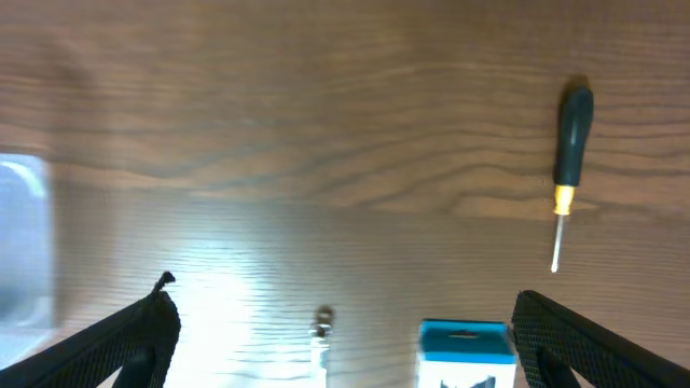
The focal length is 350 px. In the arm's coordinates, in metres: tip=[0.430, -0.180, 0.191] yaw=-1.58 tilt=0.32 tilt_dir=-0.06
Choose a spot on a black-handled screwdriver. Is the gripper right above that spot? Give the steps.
Black-handled screwdriver: pixel (578, 101)
Going straight down, the gripper lands at: (338, 208)
Gap right in the picture ~ 0.180 m
Gap up in the picture ~ 0.087 m
Picture right, in the arm's axes = (cos(yaw), sin(yaw)) = (cos(-1.58), sin(-1.58)) = (-0.009, -1.000)
Picture up, in the arm's axes = (-sin(yaw), cos(yaw)) = (1.000, -0.009)
Move = gap right * picture right + gap up * picture up = 0.180 * (-0.009, -1.000) + 0.087 * (1.000, -0.009) = (0.085, -0.181) m
Target = tip + move = (0.430, -0.180) + (0.085, -0.181) = (0.515, -0.361) m
Length of the move = sqrt(0.085**2 + (-0.181)**2) = 0.200 m
Lined up (within 0.02 m)? 0.200 >= 0.02, so no
